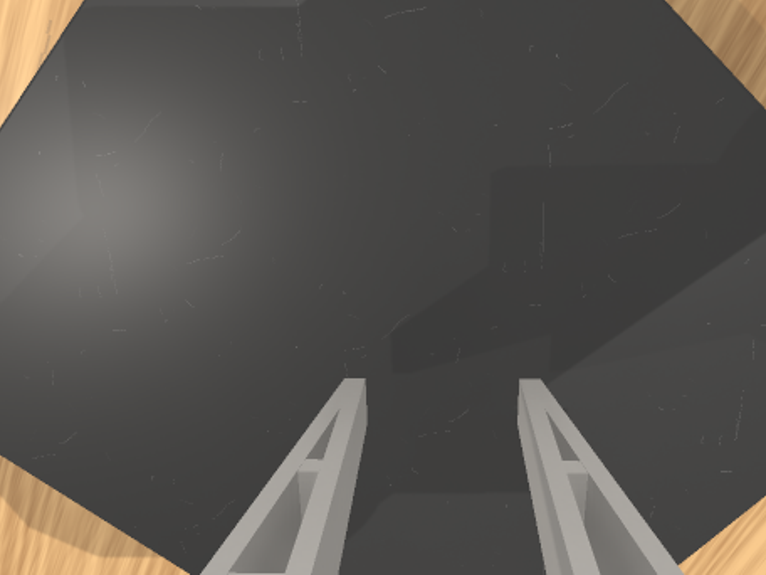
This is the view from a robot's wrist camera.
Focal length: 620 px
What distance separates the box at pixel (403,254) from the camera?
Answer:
The depth is 127 mm.
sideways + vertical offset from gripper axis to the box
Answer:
Shift it 8 mm to the left and 25 mm up.
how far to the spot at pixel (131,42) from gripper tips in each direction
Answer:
You'd move 57 mm to the left, 66 mm up and 13 mm forward.
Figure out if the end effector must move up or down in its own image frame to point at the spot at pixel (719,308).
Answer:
In the picture, up.
